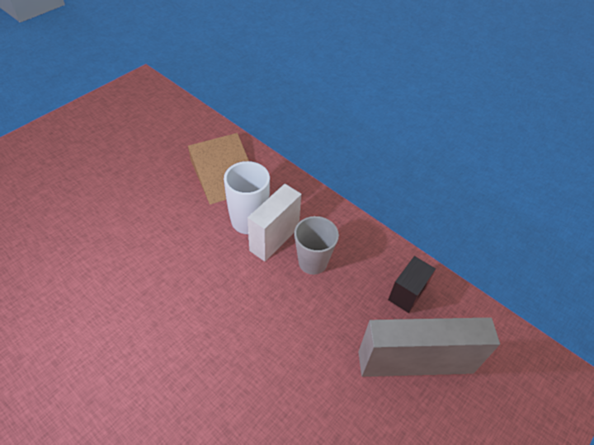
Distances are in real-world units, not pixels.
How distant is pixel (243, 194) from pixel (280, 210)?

around 7.9cm

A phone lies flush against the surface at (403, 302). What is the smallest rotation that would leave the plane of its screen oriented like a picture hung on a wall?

around 0°

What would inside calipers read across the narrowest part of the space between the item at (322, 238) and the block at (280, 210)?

around 3.7cm

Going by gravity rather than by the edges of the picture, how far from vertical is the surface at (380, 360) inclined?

around 0°

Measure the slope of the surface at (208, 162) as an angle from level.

around 18°

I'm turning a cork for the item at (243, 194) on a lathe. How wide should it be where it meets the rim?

around 8.4cm

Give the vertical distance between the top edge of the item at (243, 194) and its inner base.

around 13.2cm

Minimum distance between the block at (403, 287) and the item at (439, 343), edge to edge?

around 7.8cm

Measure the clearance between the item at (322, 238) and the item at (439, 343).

around 17.3cm

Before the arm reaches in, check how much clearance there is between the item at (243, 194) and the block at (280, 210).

around 1.1cm

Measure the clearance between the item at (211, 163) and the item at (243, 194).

around 3.7cm

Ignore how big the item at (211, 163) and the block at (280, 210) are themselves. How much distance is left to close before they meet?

around 10.4cm

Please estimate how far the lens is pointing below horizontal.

around 52°

